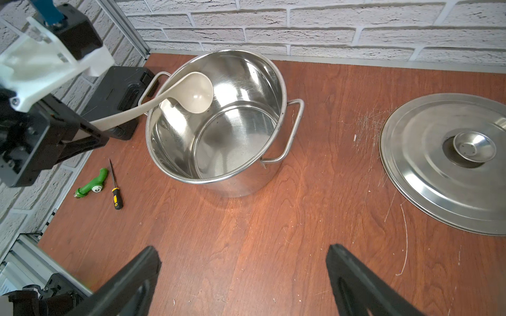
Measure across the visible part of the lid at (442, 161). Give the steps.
Physical span ≈ 25.3 cm
Opposite edges: (442, 93), (442, 221)
Span in pixels = 221 - 93 = 128 px
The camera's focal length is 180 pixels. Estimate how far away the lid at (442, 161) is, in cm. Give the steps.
Distance = focal length × physical span / span in pixels = 180 × 25.3 / 128 = 35.6 cm
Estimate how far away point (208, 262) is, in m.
0.377
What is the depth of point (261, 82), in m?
0.384
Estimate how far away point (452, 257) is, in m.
0.298
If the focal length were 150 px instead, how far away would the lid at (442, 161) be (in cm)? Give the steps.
Distance = focal length × physical span / span in pixels = 150 × 25.3 / 128 = 29.6 cm
